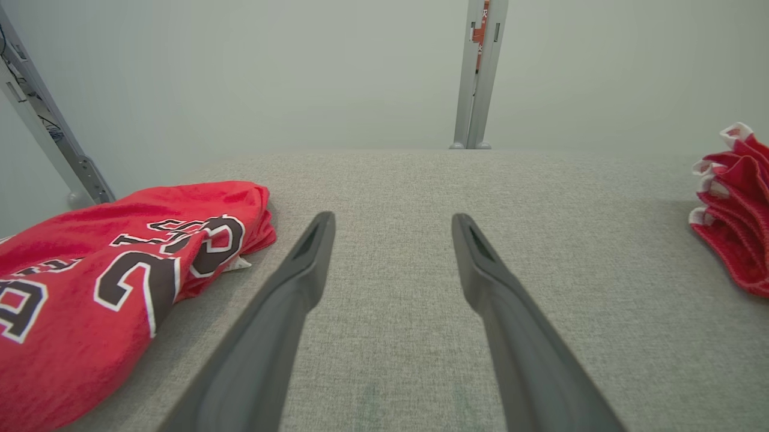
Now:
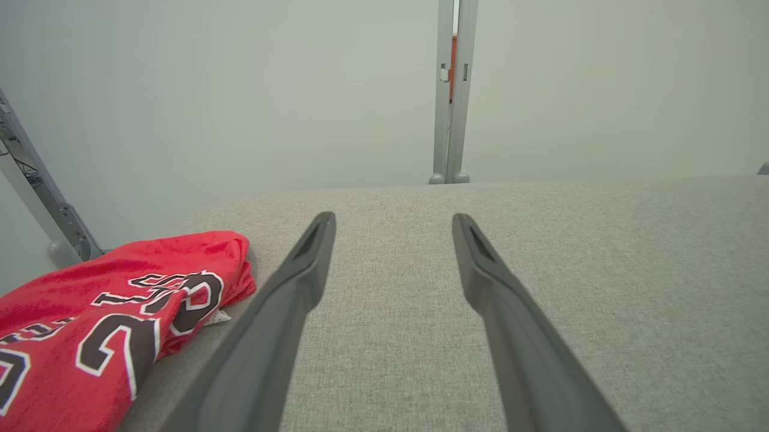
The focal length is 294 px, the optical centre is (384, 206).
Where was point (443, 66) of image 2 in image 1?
[473, 24]
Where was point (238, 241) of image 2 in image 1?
[259, 190]
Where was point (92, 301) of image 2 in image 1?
[111, 242]
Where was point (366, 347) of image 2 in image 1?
[390, 301]
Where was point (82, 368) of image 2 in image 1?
[100, 302]
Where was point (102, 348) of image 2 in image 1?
[121, 283]
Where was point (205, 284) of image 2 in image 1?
[227, 227]
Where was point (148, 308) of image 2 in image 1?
[167, 248]
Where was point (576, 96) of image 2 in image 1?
[615, 64]
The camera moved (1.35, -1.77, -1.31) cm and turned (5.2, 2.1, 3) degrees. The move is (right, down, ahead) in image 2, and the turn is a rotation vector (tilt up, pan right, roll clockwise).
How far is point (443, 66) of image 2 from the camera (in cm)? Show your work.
Match in image 1: (473, 24)
Lens distortion: small
With the camera's turn undone = (473, 24) rotated by (-5.2, -2.1, -3) degrees = (449, 57)
Parallax in y = 57 - 66 = -9 px, too small to triangulate
Depth by eye ~ 64.3 cm
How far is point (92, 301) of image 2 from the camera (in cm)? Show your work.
Match in image 1: (111, 242)
Lens distortion: too large to triangulate
Depth by eye ~ 23.1 cm
